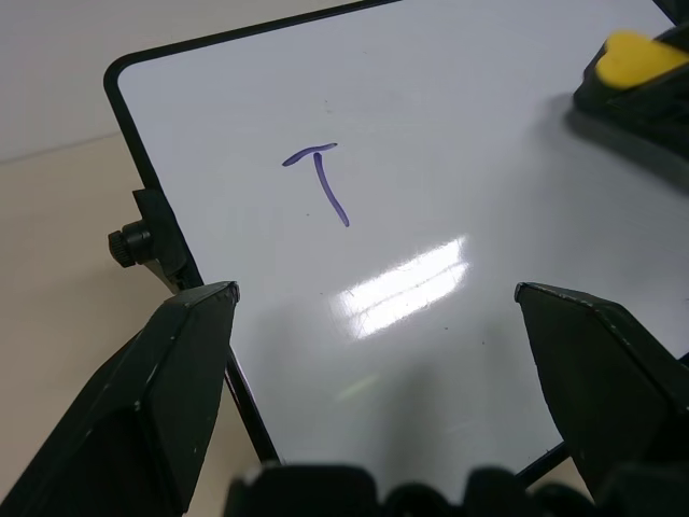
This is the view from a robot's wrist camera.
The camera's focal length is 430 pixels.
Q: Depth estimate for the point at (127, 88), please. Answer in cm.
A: 15.9 cm
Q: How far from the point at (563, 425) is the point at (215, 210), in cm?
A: 11.9 cm
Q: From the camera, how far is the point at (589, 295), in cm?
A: 8.5 cm
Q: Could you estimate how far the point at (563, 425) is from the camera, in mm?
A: 84 mm
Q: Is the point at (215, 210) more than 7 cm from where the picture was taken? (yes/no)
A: Yes
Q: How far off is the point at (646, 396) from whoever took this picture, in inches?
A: 2.5 in
